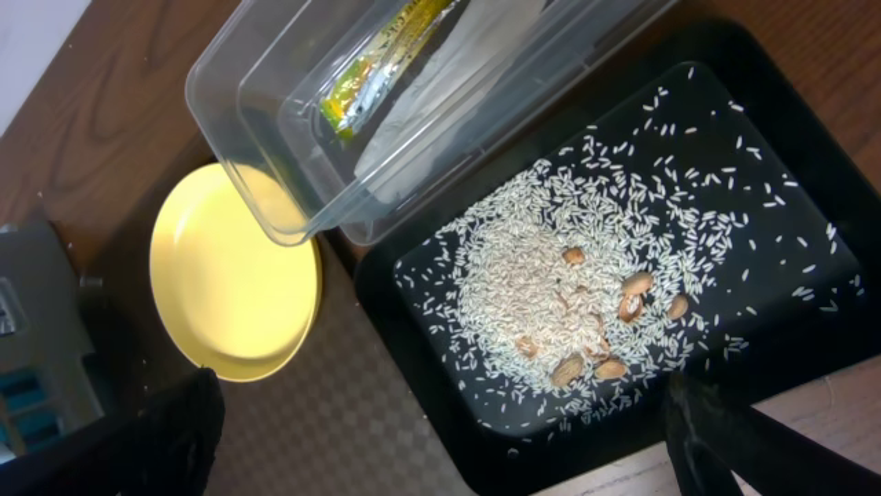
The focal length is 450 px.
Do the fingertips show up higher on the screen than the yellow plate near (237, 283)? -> No.
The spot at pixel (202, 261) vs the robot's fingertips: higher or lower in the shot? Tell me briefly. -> The spot at pixel (202, 261) is higher in the shot.
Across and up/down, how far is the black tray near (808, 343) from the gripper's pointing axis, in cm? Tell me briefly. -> Shift 21 cm to the right and 8 cm down.
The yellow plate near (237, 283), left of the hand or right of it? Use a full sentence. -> The lateral correction needed for the yellow plate near (237, 283) is to the left.
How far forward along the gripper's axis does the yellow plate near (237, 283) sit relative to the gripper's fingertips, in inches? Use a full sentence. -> Only counting the approach direction, the yellow plate near (237, 283) is forward of the fingertip plane by 11 in.
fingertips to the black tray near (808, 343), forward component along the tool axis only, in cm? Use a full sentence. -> In the gripper's forward direction, the gap from the tips to the black tray near (808, 343) measures 13 cm.
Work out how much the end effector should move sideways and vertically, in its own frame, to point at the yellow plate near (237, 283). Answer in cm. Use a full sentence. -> It's 18 cm to the left and 12 cm down in the gripper's frame.
